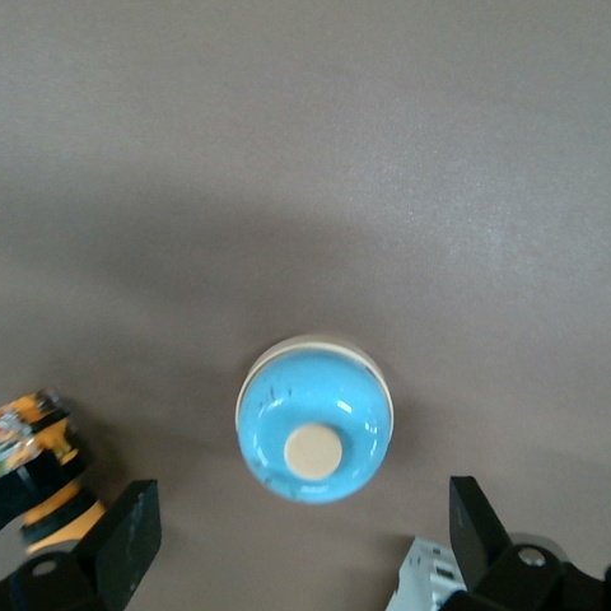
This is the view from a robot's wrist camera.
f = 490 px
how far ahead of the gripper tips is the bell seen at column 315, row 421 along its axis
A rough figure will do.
1 cm
